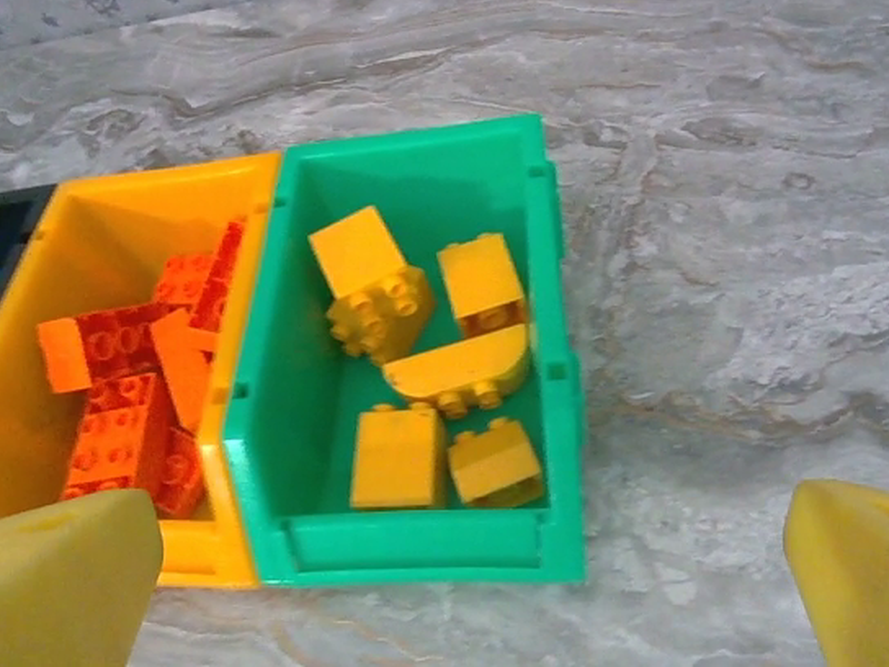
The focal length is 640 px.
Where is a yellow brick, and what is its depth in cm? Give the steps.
Pixel: (401, 445)
Edge pixels: (355, 456), (445, 456)
Span in pixels = 445 - 355 = 90 px
Real span ≈ 3.6 cm
Distance = focal length * real span / span in pixels = 640 * 3.6 / 90 = 25.6 cm
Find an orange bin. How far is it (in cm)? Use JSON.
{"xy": [107, 234], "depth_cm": 32.8}
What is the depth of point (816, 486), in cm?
8.7
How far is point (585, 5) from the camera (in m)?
0.44
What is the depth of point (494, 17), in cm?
45.3
